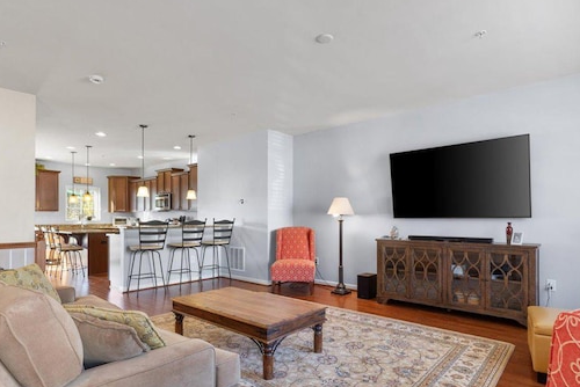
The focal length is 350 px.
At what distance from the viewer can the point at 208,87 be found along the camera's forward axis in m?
4.11

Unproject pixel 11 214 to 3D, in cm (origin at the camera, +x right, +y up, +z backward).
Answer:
(-323, -25, -411)

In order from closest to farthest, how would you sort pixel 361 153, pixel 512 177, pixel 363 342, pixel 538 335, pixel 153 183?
pixel 538 335, pixel 363 342, pixel 512 177, pixel 361 153, pixel 153 183

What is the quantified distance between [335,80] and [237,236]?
360 centimetres

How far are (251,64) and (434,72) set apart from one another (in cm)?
186

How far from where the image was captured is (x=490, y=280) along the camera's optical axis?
12.5ft

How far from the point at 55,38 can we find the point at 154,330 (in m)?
2.68

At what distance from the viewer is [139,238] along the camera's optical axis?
208 inches

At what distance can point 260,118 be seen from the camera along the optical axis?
5387 mm

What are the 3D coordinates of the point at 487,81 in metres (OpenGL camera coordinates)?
(2.17, 1.22, -3.93)

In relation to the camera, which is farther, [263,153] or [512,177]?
[263,153]

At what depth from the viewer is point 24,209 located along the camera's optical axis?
422 cm

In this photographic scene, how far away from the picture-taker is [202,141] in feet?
22.8

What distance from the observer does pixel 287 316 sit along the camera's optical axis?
2.61 m

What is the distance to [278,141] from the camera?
6.23 m

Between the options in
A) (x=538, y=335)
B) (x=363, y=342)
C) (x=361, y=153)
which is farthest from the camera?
(x=361, y=153)

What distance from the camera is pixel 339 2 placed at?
250 centimetres

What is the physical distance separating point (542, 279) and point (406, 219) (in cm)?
169

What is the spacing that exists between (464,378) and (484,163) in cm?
268

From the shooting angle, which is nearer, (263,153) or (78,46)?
(78,46)

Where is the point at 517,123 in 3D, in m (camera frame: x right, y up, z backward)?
(2.63, 0.80, -4.09)

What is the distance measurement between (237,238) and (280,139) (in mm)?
1951
